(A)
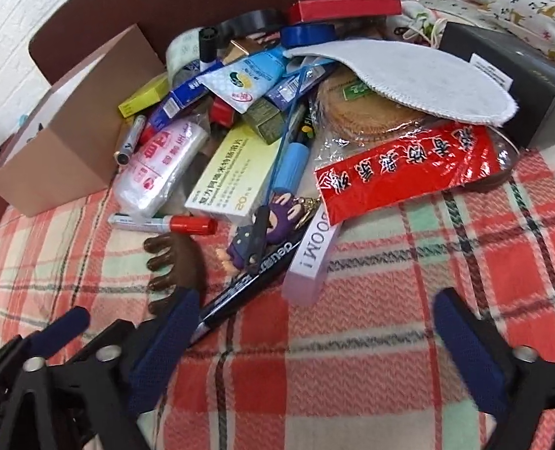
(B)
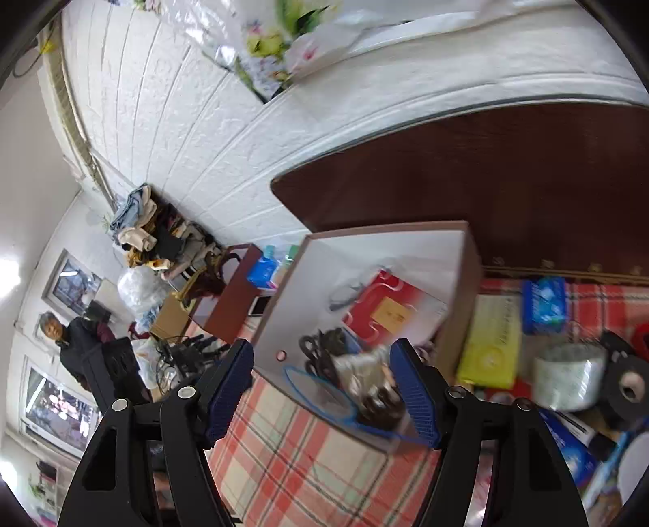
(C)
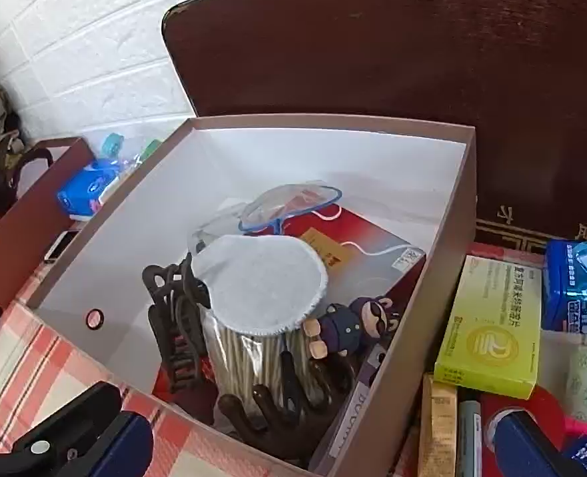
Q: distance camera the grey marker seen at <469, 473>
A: Approximately 0.194 metres.
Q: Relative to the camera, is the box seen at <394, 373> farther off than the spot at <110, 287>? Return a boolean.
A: False
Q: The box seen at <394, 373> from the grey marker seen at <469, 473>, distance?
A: Approximately 0.087 metres.
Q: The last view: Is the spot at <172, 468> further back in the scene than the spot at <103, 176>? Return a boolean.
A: False
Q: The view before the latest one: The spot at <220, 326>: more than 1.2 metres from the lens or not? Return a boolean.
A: False
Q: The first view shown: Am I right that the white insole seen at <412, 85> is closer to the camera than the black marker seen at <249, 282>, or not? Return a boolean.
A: True
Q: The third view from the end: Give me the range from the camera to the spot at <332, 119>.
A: The camera is 0.191 metres from the spot at <332, 119>.
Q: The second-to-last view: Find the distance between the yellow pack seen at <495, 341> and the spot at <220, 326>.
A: My estimate is 0.648 metres.
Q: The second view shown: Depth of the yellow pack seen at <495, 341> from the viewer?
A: 0.229 metres, roughly.
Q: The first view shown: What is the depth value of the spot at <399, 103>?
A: Roughly 0.157 metres.
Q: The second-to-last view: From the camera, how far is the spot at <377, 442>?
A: Roughly 0.213 metres from the viewpoint.
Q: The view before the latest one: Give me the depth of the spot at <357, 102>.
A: It's about 0.214 metres away.
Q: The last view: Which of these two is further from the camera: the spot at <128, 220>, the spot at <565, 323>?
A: My answer is the spot at <128, 220>.
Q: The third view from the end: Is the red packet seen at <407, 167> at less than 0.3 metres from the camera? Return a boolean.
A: True
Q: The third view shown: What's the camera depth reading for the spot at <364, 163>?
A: It's about 0.365 metres away.
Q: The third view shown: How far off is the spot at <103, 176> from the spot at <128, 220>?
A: They're about 0.216 metres apart.
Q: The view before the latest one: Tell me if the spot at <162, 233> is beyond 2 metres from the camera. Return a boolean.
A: False
